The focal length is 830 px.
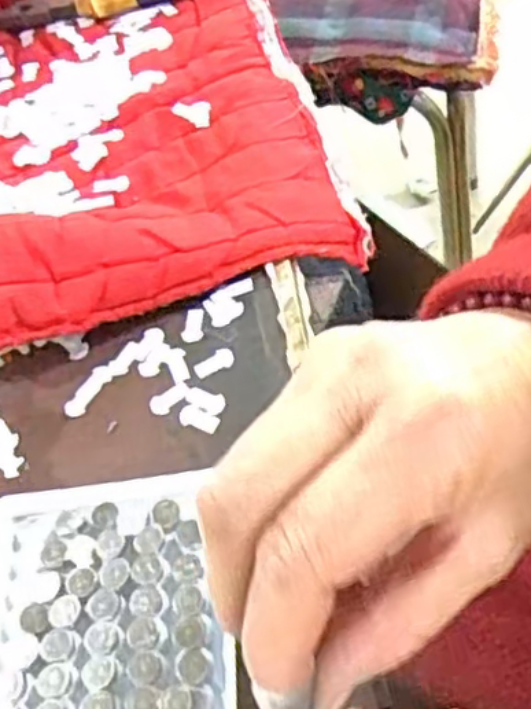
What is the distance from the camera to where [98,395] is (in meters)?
0.377

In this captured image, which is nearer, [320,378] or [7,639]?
[320,378]

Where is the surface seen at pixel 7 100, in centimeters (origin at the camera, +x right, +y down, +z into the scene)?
(-14.2, -14.2, 48.0)

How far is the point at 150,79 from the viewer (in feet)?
1.538

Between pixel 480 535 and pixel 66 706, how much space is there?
0.183 meters

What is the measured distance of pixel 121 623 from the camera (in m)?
0.316

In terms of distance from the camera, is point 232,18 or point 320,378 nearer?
point 320,378

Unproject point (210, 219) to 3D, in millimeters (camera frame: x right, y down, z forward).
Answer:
(-25, -65, 402)

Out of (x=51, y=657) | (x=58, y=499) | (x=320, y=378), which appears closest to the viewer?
(x=320, y=378)

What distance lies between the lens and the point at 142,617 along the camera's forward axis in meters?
0.314

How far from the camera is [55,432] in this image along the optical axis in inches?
14.60

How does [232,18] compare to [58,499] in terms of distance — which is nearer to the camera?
[58,499]

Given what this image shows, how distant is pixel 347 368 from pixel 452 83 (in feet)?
2.282

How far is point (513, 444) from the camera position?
0.600 feet

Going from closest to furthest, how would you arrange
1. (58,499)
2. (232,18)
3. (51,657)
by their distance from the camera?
1. (51,657)
2. (58,499)
3. (232,18)

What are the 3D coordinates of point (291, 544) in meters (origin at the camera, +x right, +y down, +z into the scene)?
(0.006, 0.039, 0.175)

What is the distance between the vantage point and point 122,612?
317mm

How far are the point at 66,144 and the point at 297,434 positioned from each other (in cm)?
31.9

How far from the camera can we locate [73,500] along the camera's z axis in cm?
34.3

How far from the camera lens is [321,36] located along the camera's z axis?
83.3 centimetres

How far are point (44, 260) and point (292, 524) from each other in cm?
23.8

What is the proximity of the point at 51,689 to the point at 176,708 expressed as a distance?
47mm

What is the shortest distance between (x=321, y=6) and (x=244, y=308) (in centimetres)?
58.4
